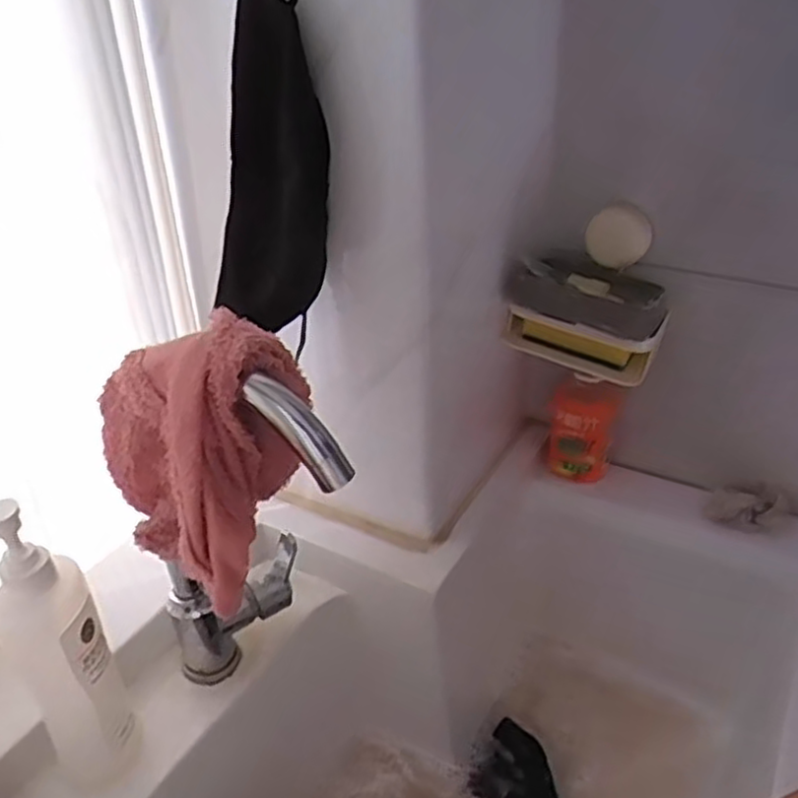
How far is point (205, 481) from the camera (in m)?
0.391
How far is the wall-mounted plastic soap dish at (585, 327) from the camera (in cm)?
66.0
